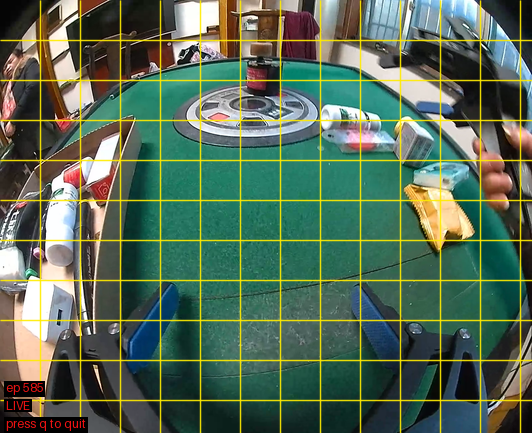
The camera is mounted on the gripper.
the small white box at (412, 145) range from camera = 18cm
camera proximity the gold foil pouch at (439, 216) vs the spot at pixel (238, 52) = The gold foil pouch at (439, 216)
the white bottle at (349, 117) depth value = 20cm
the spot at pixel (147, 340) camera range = 7cm
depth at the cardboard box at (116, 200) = 13cm
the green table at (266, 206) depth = 16cm
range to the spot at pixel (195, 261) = 13cm
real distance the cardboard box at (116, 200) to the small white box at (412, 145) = 30cm
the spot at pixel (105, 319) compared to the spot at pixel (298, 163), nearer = The spot at pixel (105, 319)
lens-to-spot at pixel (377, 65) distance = 105cm
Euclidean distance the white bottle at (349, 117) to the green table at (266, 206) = 15cm
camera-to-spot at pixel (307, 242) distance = 14cm
